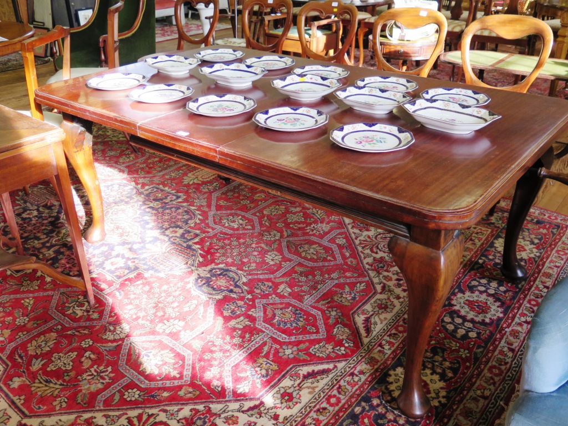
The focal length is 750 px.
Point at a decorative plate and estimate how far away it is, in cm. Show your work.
Location: (450, 115)
Edge pixels: (403, 107), (500, 117)
Span in the image = √((500 − 403)² + (117 − 107)²) = 98 px
Actual span ≈ 29.8 cm
Distance = focal length × actual span / span in the image = 750 × 29.8 / 98 = 228.1 cm
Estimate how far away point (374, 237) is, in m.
3.031
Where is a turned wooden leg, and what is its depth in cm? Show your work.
Location: (424, 300)
Edge pixels: (410, 416), (431, 231)
Span in the image = √((431 − 410)² + (416 − 231)²) = 186 px
Actual span ≈ 49.4 cm
Distance = focal length × actual span / span in the image = 750 × 49.4 / 186 = 199.2 cm
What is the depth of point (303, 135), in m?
2.231
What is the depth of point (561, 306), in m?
1.750
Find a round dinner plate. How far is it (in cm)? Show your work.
Location: (372, 137)
Edge pixels: (329, 135), (413, 139)
Span in the image = √((413 − 329)² + (139 − 135)²) = 84 px
Actual span ≈ 24.5 cm
Distance = focal length × actual span / span in the image = 750 × 24.5 / 84 = 218.8 cm
